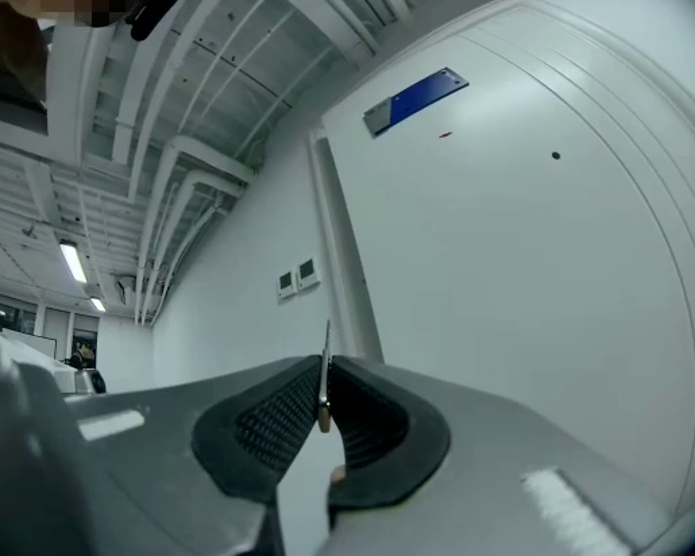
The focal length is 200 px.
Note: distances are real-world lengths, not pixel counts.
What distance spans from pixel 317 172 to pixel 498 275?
0.61m

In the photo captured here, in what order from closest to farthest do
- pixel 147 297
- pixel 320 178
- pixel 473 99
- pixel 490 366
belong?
pixel 490 366
pixel 473 99
pixel 320 178
pixel 147 297

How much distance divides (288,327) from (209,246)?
1152mm

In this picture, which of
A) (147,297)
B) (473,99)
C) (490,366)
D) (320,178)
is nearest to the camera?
(490,366)

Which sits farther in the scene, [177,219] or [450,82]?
[177,219]

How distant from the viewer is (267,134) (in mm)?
1034

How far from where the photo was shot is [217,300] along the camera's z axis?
104.4 centimetres

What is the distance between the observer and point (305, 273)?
0.61 m

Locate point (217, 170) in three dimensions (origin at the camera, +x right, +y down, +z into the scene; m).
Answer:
(-0.754, -0.620, 0.950)

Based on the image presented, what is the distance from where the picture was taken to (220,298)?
3.351 ft

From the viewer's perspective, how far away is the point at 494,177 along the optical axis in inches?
11.68

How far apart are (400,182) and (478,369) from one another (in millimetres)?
371

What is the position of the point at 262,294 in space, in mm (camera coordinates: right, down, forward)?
(-331, 70, 756)

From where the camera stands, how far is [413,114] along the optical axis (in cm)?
39.5

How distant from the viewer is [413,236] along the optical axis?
0.37 meters

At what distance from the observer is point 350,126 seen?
505 mm

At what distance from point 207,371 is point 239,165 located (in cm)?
123.1

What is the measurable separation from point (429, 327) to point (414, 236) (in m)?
0.16

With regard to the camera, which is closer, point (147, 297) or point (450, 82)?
point (450, 82)

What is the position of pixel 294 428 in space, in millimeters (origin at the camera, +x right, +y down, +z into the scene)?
(-22, 67, 78)

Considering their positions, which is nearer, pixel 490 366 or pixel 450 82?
pixel 490 366

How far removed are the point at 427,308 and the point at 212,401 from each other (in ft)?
1.10

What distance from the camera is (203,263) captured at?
1.35 m
